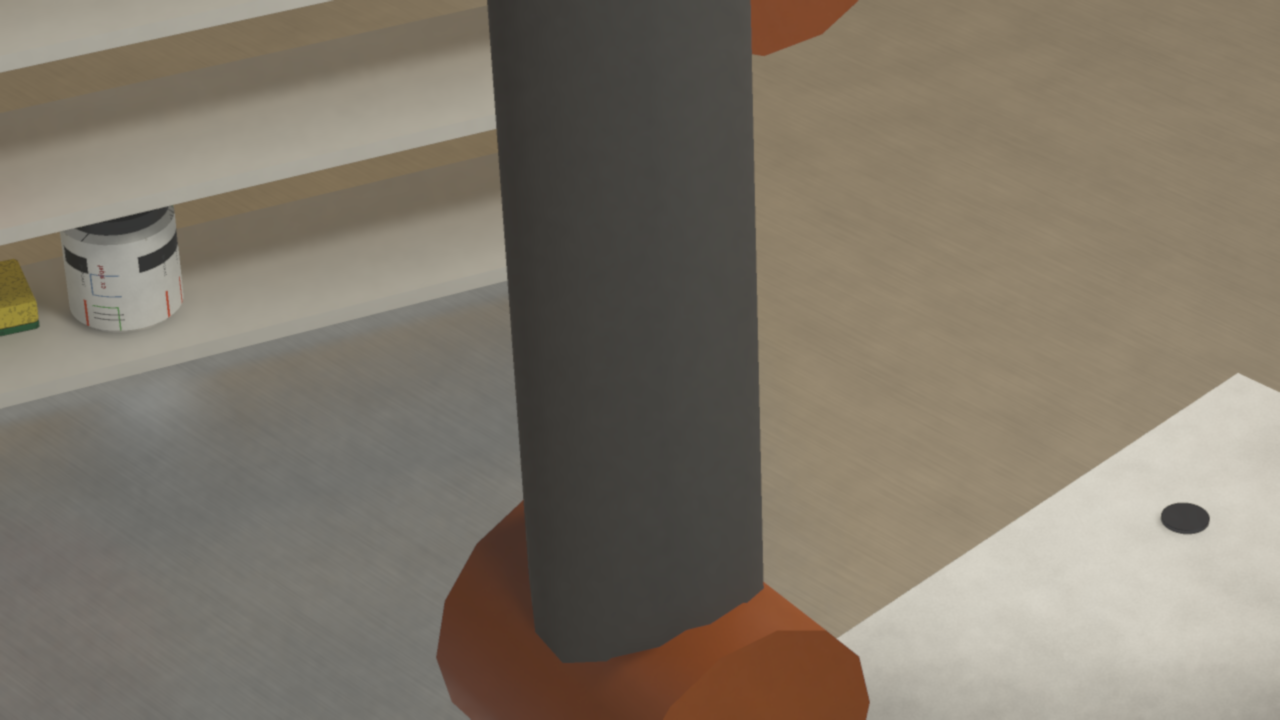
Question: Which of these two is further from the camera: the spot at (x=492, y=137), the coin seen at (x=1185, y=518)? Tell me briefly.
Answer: The spot at (x=492, y=137) is farther.

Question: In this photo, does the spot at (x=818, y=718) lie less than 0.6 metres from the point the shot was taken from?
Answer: Nope.

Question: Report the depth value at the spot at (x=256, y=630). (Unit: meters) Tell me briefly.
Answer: Roughly 2.27 metres.

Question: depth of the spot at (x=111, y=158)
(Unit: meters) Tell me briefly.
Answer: It's roughly 2.52 metres from the lens.

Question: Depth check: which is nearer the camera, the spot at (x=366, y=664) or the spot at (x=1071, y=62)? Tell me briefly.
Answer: The nearer one is the spot at (x=366, y=664).

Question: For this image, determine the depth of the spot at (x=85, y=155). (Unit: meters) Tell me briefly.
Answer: The depth is 2.52 metres.

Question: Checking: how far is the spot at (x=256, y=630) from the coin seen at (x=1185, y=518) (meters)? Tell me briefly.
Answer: Roughly 1.14 metres in a straight line.

